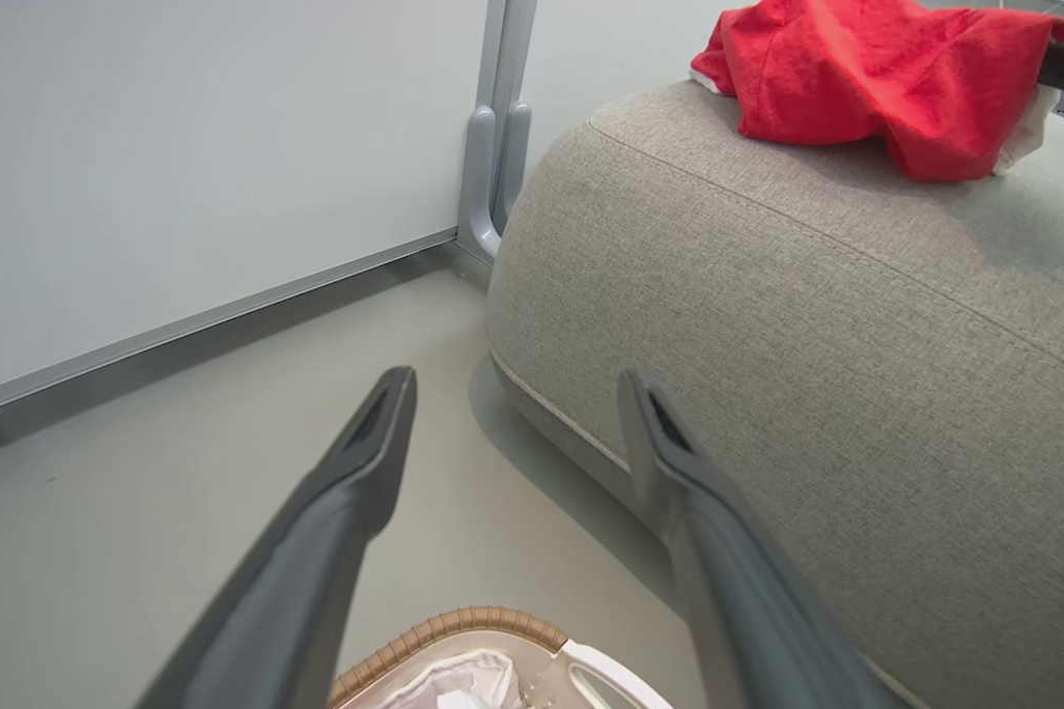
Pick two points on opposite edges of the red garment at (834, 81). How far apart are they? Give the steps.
True size ~ 20.4 cm
Edge pixels: (694, 68), (1028, 100)
Size in the image = sqrt((1028 - 694)**2 + (100 - 68)**2) = 336 px
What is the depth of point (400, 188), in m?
0.591
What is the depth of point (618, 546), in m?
0.469
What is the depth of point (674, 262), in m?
0.310
